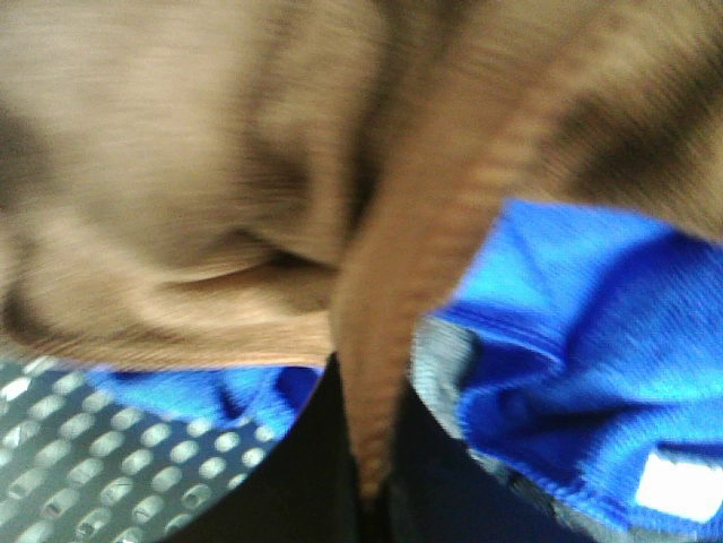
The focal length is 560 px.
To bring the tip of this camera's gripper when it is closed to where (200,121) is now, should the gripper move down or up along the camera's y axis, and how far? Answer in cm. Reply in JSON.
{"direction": "up", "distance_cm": 6.0}

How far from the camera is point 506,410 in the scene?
0.536 ft

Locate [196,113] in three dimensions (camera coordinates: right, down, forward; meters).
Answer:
(-0.037, -0.030, 0.128)

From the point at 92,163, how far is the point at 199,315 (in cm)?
4.9

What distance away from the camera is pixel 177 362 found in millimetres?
168

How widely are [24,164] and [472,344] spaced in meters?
0.126

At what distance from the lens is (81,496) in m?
0.160

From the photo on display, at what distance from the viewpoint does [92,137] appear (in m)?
0.132

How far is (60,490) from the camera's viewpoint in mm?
158

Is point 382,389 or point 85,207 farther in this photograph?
point 85,207

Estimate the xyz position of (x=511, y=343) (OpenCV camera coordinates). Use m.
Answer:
(0.041, 0.026, 0.150)

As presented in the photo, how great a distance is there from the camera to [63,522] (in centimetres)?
15.4

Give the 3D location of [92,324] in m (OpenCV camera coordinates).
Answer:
(-0.077, 0.022, 0.162)

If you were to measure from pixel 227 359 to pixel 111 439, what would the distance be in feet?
0.142

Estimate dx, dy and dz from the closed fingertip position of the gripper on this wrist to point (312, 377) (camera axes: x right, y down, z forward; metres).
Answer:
(-0.015, 0.011, 0.064)

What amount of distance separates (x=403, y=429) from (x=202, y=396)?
11.4 cm

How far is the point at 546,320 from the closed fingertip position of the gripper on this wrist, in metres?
0.056

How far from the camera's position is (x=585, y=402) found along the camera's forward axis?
145 mm

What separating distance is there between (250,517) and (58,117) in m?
0.107

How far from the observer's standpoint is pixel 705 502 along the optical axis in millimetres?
145

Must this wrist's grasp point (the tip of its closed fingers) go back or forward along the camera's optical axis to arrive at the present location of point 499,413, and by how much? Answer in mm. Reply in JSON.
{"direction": "forward", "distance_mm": 44}

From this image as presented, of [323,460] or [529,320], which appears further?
[529,320]

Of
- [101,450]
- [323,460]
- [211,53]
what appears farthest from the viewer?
[101,450]

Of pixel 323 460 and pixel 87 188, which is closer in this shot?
pixel 323 460

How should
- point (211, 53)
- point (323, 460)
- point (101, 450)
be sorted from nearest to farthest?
point (323, 460) < point (211, 53) < point (101, 450)

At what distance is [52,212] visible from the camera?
14.2 cm
